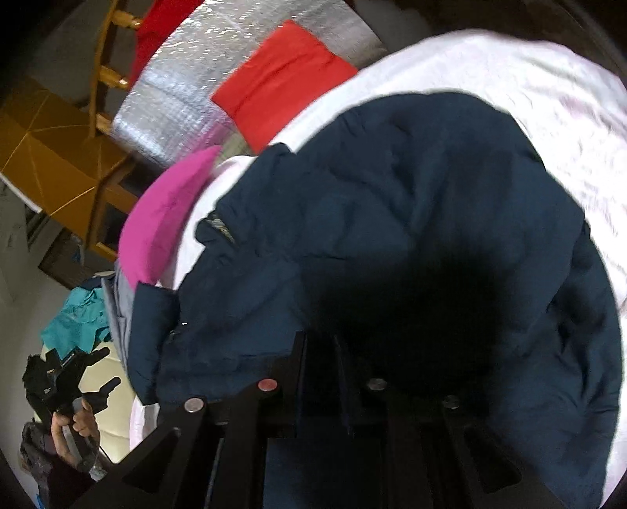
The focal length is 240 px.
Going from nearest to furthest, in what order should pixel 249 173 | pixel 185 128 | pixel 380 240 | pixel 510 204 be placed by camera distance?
pixel 510 204, pixel 380 240, pixel 249 173, pixel 185 128

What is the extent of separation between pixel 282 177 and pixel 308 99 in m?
0.460

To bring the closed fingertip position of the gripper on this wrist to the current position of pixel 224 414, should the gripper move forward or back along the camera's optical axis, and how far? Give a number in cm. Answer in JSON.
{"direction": "back", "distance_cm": 6.4}

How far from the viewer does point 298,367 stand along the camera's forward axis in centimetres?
9.0

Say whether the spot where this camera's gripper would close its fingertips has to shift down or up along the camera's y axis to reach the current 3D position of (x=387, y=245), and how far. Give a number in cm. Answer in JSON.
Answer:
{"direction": "up", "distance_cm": 5.1}

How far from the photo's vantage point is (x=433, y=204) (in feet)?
0.323

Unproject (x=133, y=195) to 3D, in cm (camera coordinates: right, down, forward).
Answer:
(-73.8, -32.1, 72.1)

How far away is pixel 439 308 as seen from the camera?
0.295 ft

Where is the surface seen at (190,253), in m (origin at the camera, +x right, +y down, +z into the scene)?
(-0.298, -0.052, 0.508)

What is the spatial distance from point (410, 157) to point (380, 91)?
0.840 ft

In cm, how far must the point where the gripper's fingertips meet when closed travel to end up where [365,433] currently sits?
7.0

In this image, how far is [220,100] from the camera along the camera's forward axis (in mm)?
627

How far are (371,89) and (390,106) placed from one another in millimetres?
221

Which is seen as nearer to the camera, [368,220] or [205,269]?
[368,220]

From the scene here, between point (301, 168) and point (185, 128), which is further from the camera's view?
point (185, 128)

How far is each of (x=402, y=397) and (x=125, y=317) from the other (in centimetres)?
81.3

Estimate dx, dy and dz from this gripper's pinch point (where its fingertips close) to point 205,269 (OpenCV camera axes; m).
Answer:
(-0.161, -0.046, 0.191)

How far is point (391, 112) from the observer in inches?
5.86

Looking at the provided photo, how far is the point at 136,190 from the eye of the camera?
0.741 metres

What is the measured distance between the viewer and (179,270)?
20.93 inches

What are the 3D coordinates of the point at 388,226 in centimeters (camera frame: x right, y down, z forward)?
(3.5, -2.4, 11.4)

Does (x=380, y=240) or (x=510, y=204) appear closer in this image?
(x=510, y=204)

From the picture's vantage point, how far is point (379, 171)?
13.0cm

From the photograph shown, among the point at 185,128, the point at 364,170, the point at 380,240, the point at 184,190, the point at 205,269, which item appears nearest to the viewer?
the point at 380,240

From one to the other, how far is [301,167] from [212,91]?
794 millimetres

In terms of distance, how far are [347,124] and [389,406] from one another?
0.723 feet

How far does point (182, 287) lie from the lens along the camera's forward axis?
0.360 meters
